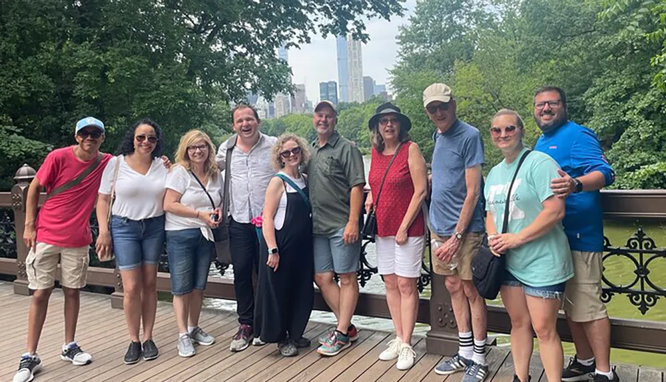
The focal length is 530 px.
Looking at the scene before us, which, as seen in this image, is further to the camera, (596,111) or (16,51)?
(596,111)

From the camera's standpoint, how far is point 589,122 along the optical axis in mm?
16266

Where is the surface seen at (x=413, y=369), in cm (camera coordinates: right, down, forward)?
(47, 105, 314)

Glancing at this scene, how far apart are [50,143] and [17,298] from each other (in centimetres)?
517

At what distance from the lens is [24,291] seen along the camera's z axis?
5539 mm

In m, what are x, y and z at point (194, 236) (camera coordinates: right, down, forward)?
(-0.89, 0.29, 3.45)

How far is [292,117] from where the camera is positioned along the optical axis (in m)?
21.8

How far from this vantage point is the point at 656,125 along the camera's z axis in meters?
14.1

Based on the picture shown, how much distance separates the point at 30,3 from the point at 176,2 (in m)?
2.83

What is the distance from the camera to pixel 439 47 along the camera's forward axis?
4262 cm

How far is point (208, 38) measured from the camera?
12023mm

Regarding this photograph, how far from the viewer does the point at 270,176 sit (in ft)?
11.5

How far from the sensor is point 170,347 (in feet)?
12.3

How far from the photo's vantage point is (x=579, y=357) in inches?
111

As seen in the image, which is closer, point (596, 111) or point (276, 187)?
point (276, 187)

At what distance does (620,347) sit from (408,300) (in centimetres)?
116

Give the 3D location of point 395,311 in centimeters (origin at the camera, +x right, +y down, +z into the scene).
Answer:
(38, 73, 324)

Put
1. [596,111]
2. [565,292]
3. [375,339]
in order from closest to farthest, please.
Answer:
[565,292]
[375,339]
[596,111]

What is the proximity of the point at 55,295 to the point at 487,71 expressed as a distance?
87.1ft

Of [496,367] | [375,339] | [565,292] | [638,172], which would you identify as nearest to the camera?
[565,292]

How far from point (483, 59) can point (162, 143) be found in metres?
28.2

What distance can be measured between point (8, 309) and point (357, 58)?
57615mm

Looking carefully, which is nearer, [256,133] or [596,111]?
[256,133]
